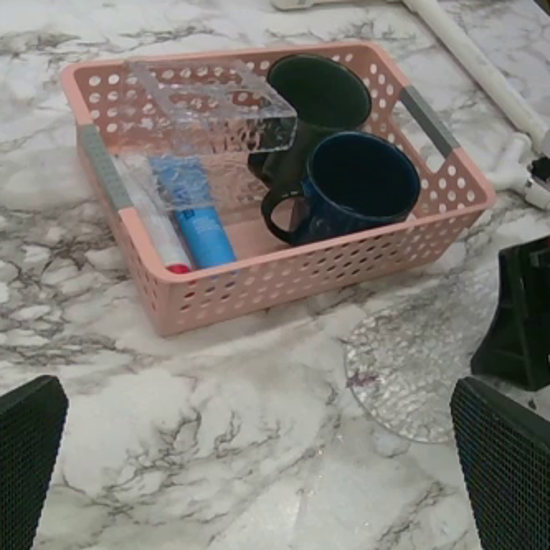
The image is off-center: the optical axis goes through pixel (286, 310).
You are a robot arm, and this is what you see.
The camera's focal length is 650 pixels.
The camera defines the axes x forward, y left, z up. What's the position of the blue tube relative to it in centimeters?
[52.3, 8.7, 10.7]
